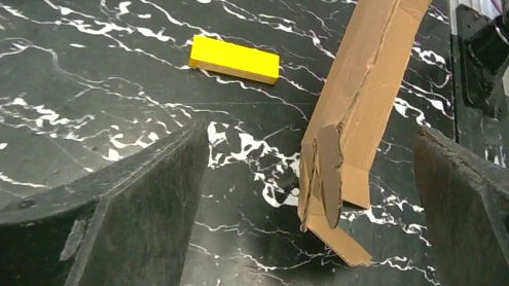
<question>Turning the photo 90 degrees so its right edge becomes the bottom, would the little yellow block @ (219, 56) be below or above the gripper?</question>
<answer>Above</answer>
<question>Which side of the gripper, right or left, faces away from the little yellow block @ (219, 56) in the camera image?</question>
<answer>Right</answer>
